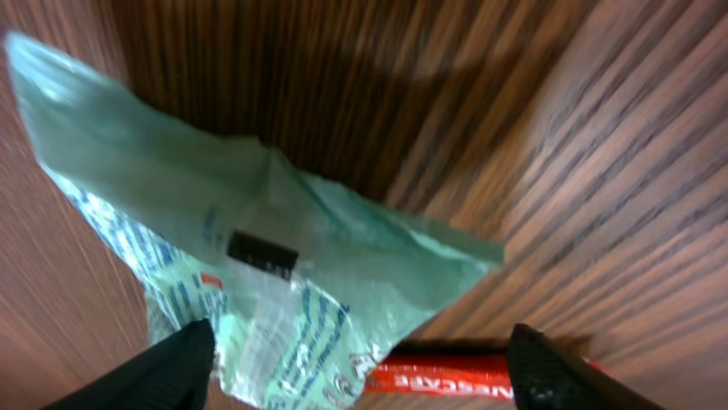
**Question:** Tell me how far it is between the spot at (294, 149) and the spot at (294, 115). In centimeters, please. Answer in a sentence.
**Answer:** The direct distance between the spot at (294, 149) and the spot at (294, 115) works out to 0.9 centimetres.

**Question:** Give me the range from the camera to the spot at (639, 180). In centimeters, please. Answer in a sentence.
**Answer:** The picture puts the spot at (639, 180) at a depth of 8.0 centimetres.

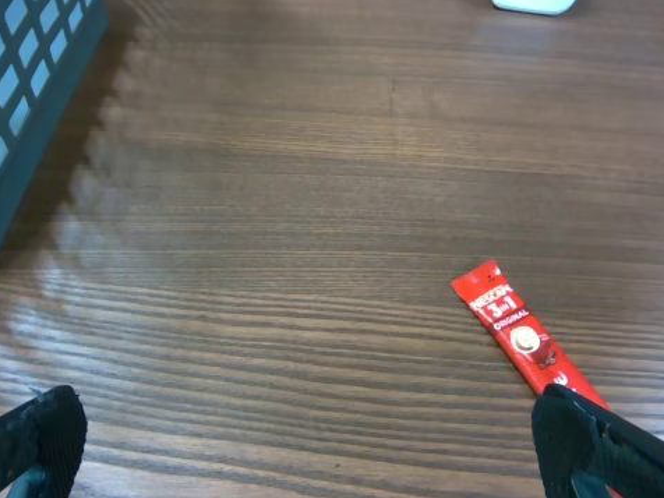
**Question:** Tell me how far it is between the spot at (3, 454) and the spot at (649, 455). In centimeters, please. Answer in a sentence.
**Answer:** The direct distance between the spot at (3, 454) and the spot at (649, 455) works out to 9.8 centimetres.

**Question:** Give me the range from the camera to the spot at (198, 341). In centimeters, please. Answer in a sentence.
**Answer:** The picture puts the spot at (198, 341) at a depth of 26.0 centimetres.

